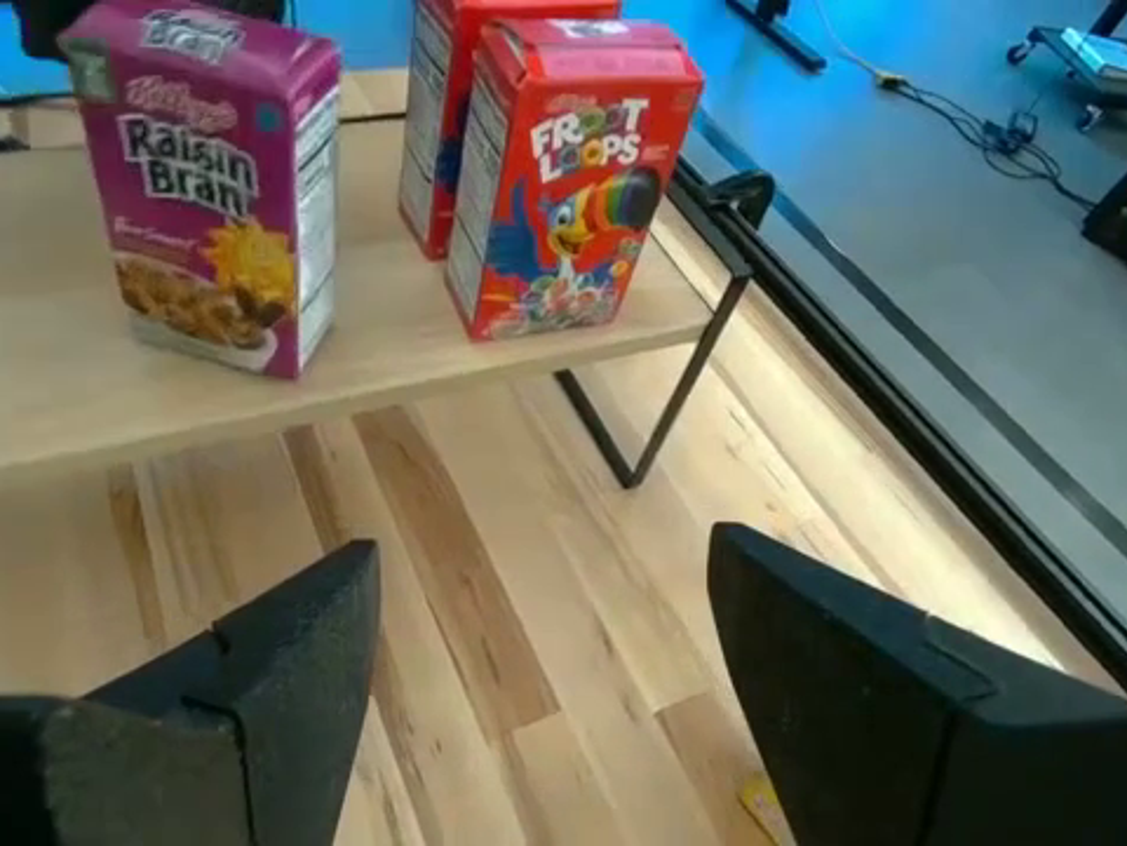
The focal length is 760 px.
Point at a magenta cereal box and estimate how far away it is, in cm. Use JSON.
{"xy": [205, 83], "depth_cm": 22.1}
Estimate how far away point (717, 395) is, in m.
0.554
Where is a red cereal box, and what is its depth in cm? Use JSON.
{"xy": [590, 83], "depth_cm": 25.8}
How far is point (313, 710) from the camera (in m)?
0.075
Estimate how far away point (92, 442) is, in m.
0.283
